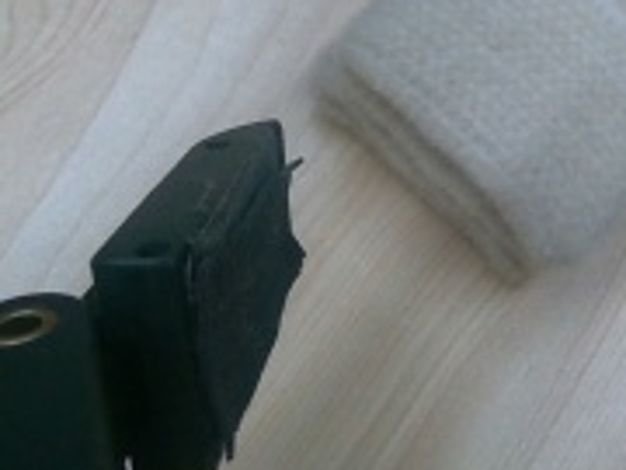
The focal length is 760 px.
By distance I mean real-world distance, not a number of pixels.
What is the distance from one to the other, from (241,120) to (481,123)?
0.210 ft

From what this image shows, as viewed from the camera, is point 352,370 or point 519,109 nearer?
point 519,109

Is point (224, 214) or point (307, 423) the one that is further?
point (307, 423)

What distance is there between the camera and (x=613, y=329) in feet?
0.57

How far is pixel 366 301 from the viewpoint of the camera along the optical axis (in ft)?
0.58

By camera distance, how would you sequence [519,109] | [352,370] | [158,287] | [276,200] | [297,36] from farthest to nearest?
[297,36]
[352,370]
[519,109]
[276,200]
[158,287]

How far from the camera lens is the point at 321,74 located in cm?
18.9

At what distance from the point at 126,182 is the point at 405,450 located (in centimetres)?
8.9

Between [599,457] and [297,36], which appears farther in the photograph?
[297,36]

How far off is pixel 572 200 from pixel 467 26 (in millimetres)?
44

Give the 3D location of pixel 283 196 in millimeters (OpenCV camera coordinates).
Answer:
(-4, -5, 102)

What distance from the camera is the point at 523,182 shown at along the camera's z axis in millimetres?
155

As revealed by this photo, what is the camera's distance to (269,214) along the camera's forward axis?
0.10m

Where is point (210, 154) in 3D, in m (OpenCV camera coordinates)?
(-0.013, -0.010, 0.099)

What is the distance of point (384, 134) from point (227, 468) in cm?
8.1

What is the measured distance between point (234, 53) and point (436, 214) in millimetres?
66

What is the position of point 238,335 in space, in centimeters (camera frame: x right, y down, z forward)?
(-0.8, 1.1, 8.8)

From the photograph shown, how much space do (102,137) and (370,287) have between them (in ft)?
0.24

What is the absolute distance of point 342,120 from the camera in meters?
0.19

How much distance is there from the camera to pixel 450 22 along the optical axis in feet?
0.52

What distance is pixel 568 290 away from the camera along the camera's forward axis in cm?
17.8

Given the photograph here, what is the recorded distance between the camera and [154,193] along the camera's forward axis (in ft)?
0.30

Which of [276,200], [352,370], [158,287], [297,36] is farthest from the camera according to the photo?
[297,36]
